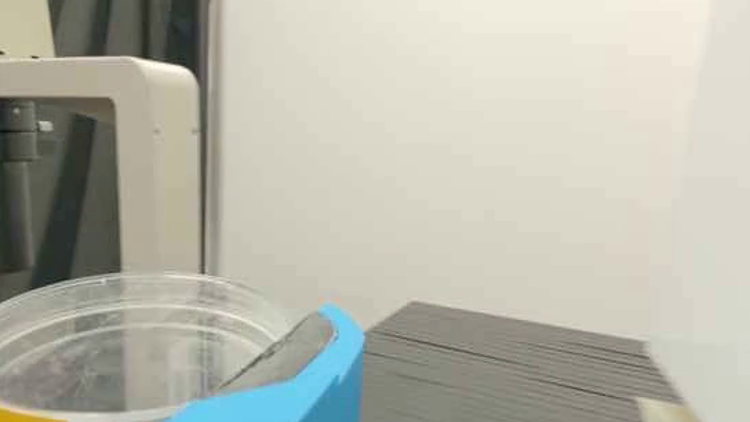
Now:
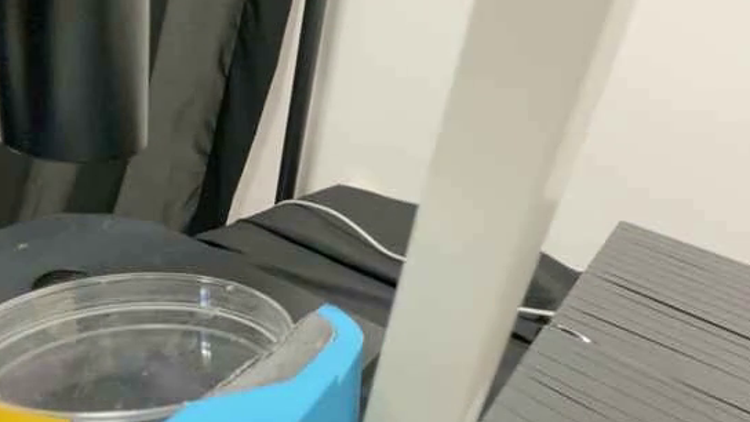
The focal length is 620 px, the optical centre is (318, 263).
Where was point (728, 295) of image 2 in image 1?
[466, 332]
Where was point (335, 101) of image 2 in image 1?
[227, 257]
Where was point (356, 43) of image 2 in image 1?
[235, 210]
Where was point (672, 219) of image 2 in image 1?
[494, 306]
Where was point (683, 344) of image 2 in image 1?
[412, 358]
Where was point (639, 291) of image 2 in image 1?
[398, 336]
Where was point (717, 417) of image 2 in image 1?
[412, 387]
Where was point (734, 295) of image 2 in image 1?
[471, 332]
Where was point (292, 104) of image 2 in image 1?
hidden
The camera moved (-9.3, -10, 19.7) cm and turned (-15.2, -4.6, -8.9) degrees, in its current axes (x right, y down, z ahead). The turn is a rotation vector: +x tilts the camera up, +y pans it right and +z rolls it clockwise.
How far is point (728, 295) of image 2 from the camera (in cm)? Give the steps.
Same point in image 1: (466, 332)
Lens distortion: small
With the camera's turn undone = (466, 332) rotated by (15.2, 4.6, 8.9) degrees = (520, 193)
Parallax in x = 520 − 728 = -208 px
Pixels from centre = 520 − 318 = 202 px
Depth = (focal length × move right − pixels from centre × move ahead) / parallax = (620 × (-9.3) − 202 × 19.7) / (-208) = (-5766 − 3979.4) / (-208) = -9745.4 / (-208) = 46.9 cm
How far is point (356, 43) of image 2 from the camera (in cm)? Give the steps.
Same point in image 1: (235, 210)
Lens distortion: small
With the camera's turn undone = (235, 210) rotated by (15.2, 4.6, 8.9) degrees = (305, 29)
Parallax in x = 305 − 356 = -51 px
Pixels from centre = 305 − 318 = -13 px
Depth = (focal length × move right − pixels from centre × move ahead) / parallax = (620 × (-9.3) − (-13) × 19.7) / (-51) = (-5766 − (-256.1)) / (-51) = -5509.9 / (-51) = 108.0 cm
